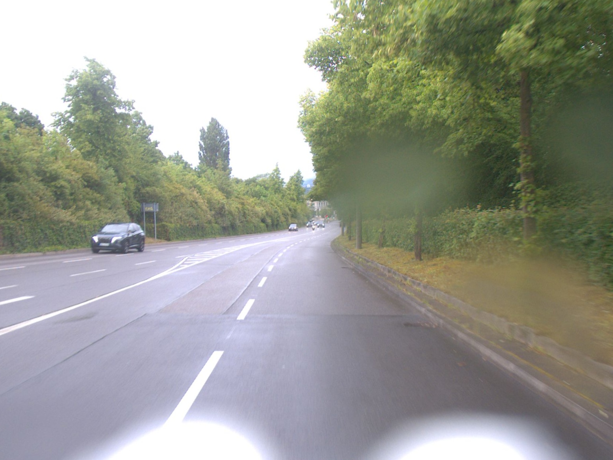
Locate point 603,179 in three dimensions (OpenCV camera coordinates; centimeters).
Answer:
(799, -129, 1697)

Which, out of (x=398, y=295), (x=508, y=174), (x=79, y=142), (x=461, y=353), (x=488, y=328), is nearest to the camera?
(x=461, y=353)

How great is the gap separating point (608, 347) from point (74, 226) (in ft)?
113

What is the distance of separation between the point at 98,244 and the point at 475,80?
29817 mm

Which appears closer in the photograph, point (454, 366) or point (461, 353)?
point (454, 366)

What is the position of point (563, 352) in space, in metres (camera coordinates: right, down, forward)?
(2.74, 1.24, 6.74)

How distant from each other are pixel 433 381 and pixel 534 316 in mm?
2590

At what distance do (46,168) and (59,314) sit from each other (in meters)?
27.7

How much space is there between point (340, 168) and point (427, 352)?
30206 mm

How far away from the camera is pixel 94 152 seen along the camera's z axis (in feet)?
167

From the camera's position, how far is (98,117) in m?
48.8

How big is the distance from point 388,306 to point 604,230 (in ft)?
16.3

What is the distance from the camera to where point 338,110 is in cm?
1948

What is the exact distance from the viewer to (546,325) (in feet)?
25.5

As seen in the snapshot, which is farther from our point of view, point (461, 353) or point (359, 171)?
point (359, 171)

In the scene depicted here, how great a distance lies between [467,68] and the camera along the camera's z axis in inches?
359

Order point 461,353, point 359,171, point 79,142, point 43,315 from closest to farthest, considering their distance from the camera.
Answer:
point 461,353 < point 43,315 < point 359,171 < point 79,142

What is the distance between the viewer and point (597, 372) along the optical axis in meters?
5.97

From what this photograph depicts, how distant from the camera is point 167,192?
5883 cm

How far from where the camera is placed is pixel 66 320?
10718 mm

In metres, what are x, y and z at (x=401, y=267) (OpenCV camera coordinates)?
(2.87, 1.07, 19.20)

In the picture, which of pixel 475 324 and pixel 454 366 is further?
pixel 475 324

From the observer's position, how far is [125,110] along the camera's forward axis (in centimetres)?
5128
